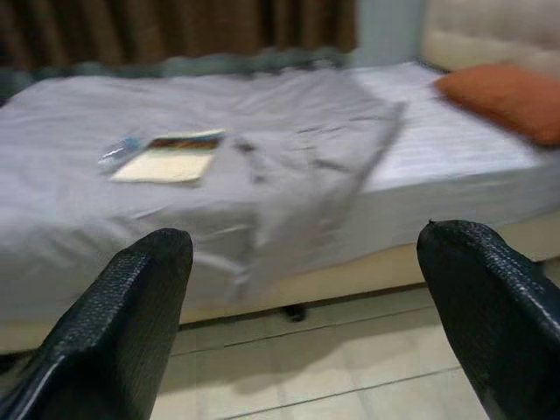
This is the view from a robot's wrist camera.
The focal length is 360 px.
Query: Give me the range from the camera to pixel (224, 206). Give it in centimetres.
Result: About 72.9cm from the camera.
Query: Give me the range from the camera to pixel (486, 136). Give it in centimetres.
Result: About 95.0cm from the camera.
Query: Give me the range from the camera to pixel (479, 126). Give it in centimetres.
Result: About 99.8cm from the camera.
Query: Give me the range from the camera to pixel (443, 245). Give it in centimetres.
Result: About 8.7cm from the camera.
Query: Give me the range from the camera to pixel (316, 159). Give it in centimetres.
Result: About 77.6cm from the camera.
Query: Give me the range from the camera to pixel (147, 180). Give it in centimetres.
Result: About 76.9cm from the camera.
